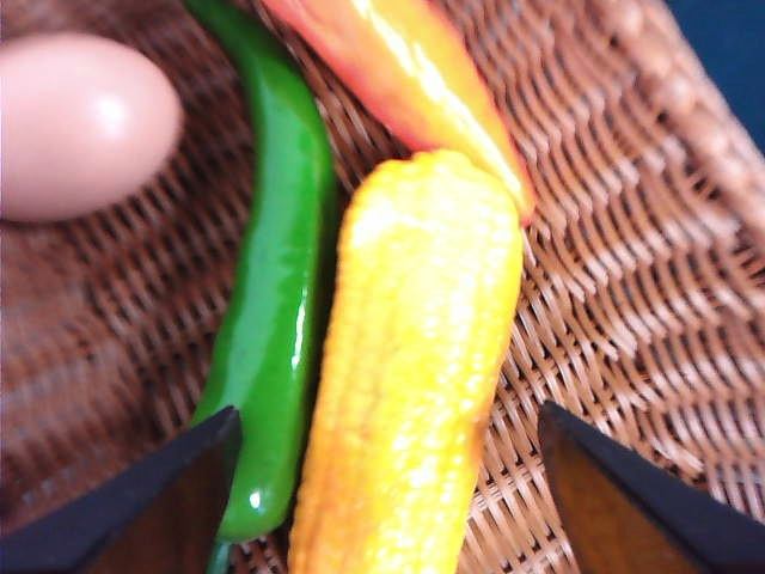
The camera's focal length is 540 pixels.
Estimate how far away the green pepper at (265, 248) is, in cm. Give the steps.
Physical size ≈ 14.0 cm
Edge pixels: (262, 25), (269, 531)
Apparent size = √((269 − 262)² + (531 − 25)²) = 506 px
Distance from the camera = focal length × physical size / apparent size = 540 × 14.0 / 506 = 14.9 cm
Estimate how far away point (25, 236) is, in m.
0.158
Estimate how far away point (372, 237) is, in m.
0.129
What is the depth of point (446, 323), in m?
0.126
